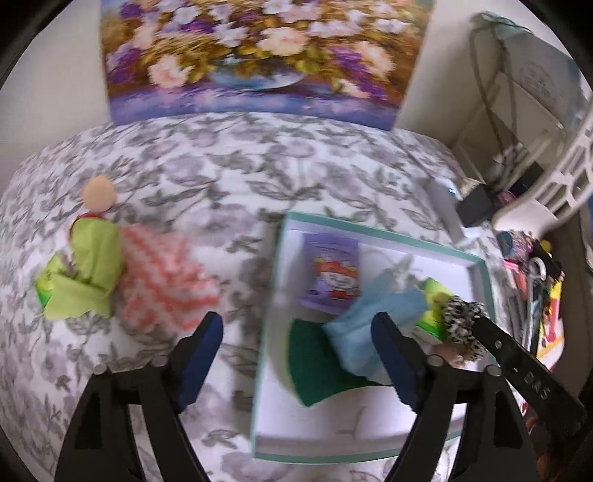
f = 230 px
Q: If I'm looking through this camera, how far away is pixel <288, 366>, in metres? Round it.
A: The camera is 0.16 m from pixel <288, 366>.
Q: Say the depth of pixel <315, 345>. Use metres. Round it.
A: Close to 0.17 m.
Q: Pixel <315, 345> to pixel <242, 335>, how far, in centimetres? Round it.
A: About 7 cm, straight-line.
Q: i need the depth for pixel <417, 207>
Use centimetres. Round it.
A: Estimated at 30 cm.
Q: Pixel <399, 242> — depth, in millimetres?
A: 243 mm from the camera.
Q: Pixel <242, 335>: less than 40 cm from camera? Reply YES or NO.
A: YES
